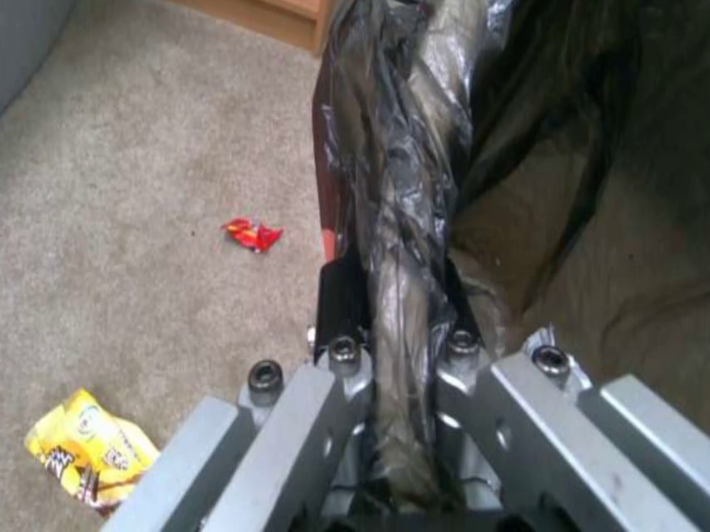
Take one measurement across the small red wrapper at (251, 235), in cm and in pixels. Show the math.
Real size ~ 7.2 cm
Edges: (221, 227), (275, 242)
Apparent size = sqrt((275 - 221)**2 + (242 - 227)**2) = 56 px
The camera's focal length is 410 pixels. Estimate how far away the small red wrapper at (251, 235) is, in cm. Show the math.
Distance from the camera = focal length * real size / apparent size = 410 * 7.2 / 56 = 52.7 cm
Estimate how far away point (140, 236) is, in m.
0.51
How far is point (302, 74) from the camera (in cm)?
79.4
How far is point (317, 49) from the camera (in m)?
0.82
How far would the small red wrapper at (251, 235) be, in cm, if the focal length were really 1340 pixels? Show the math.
Distance from the camera = focal length * real size / apparent size = 1340 * 7.2 / 56 = 172.3 cm
